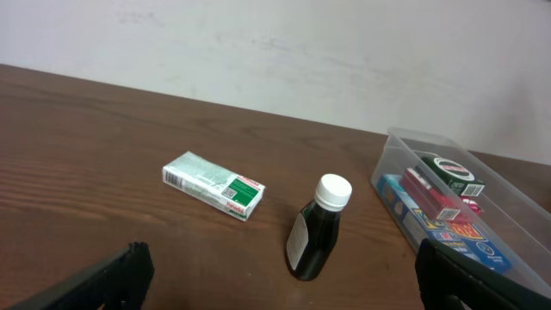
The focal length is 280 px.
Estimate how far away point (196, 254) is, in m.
0.285
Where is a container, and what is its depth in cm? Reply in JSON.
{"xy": [513, 222], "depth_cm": 35.8}
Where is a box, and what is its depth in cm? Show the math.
Location: (222, 189)
Edge pixels: (171, 162), (256, 205)
Size in the image = √((256 - 171)² + (205 - 162)²) = 95 px
Real size ≈ 12.1 cm
Depth = focal length · real size / size in the image = 280 · 12.1 / 95 = 35.7 cm
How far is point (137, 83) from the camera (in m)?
0.561
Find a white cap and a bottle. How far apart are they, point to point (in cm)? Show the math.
White cap: pixel (333, 190), depth ≈ 24.2 cm
Bottle: pixel (314, 232), depth ≈ 25.9 cm
Gap across the image ≈ 4.4 cm
Depth gap = 25.9 - 24.2 = 1.7 cm
Straight-line distance = √(gap across the image² + depth gap²) = √(4.4² + 1.7²) = 4.7 cm
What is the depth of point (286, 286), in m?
0.279
